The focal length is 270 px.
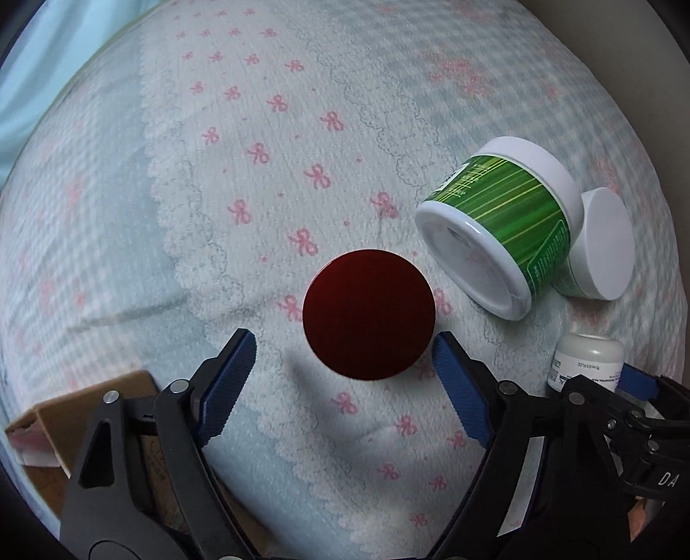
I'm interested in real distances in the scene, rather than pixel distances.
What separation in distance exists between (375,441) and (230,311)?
0.109 meters

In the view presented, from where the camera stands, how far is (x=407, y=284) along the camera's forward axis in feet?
0.313

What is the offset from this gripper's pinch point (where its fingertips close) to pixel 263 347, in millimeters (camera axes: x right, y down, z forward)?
(-43, 9, 1)

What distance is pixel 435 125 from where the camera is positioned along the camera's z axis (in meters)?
0.137

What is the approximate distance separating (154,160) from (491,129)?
0.743 feet

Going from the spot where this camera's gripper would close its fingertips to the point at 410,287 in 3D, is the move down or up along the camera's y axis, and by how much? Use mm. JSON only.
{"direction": "up", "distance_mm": 26}

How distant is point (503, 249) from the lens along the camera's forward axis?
0.241 feet

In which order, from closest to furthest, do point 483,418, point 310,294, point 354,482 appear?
point 483,418
point 310,294
point 354,482

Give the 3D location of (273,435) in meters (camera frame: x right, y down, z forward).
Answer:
(-0.042, 0.100, 0.127)

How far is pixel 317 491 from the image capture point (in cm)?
12.3

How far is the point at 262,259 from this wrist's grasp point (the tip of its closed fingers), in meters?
0.057

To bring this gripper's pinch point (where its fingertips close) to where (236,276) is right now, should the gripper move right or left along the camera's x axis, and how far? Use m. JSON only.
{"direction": "left", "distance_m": 0.057}

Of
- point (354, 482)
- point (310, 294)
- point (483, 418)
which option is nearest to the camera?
point (483, 418)

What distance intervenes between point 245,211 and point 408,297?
0.314 ft

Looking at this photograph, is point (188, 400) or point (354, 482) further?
point (354, 482)

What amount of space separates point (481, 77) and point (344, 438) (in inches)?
10.06

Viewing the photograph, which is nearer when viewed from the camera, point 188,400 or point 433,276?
point 188,400

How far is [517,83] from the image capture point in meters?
0.138

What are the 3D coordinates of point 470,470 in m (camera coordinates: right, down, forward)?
(0.082, 0.136, 0.120)

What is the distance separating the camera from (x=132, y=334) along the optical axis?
13.0 cm

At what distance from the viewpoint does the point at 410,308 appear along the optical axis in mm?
95

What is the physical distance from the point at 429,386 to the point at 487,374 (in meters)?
0.060

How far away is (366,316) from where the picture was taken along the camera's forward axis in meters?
0.095

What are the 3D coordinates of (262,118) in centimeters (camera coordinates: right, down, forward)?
(-5.0, -8.9, 13.9)

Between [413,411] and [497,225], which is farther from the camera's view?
[413,411]

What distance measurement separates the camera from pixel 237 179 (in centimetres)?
13.6

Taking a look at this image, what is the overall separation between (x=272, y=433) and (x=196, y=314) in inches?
3.20
